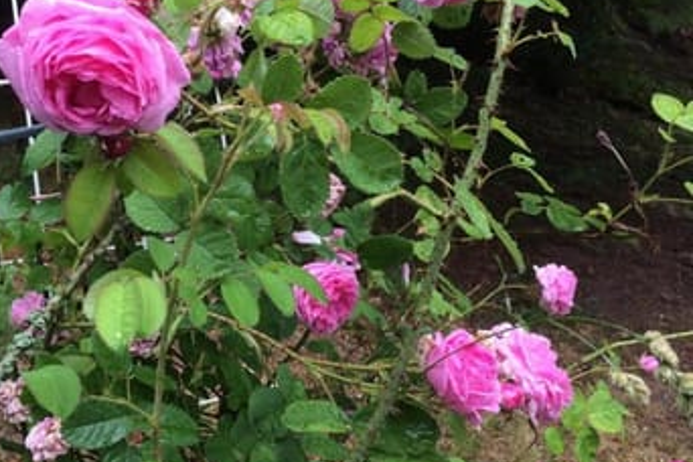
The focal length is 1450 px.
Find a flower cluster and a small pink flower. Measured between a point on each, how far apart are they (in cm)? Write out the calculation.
Flower cluster: pixel (497, 373), depth: about 103.2 cm
Small pink flower: pixel (463, 373), depth: about 100.7 cm
Gap across the image: about 2.9 cm
Depth gap = 103.2 - 100.7 = 2.5 cm
Straight-line distance = sqrt(gap across the image^2 + depth gap^2) = sqrt(2.9^2 + 2.5^2) = 3.8 cm
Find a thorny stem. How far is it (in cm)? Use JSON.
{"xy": [15, 353], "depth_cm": 100.8}
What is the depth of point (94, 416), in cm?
100.6
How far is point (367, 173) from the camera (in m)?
0.97
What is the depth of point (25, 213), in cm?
115.1
